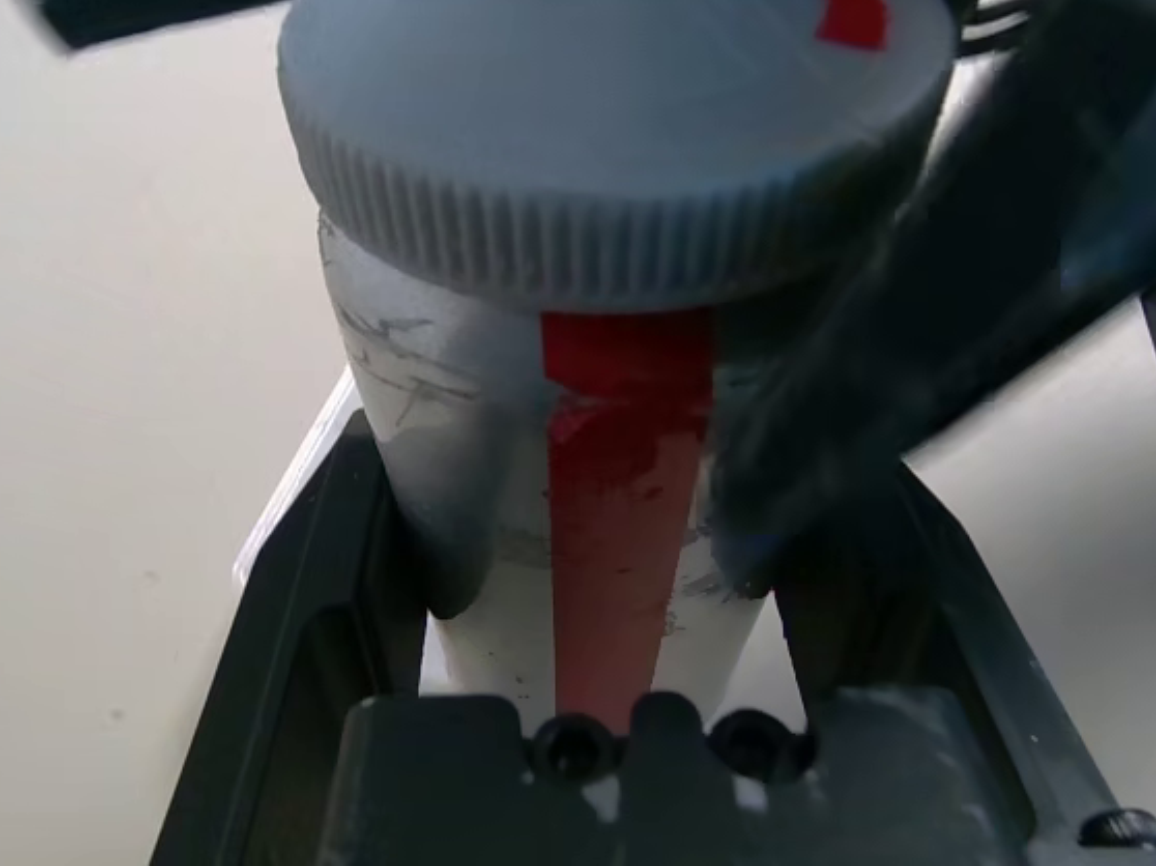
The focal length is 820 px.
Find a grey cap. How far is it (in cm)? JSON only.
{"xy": [587, 98], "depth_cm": 5.6}
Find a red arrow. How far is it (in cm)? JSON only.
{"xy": [854, 21], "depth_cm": 6.0}
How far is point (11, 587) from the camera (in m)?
0.233
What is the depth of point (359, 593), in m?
0.082
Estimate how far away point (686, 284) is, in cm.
5.6
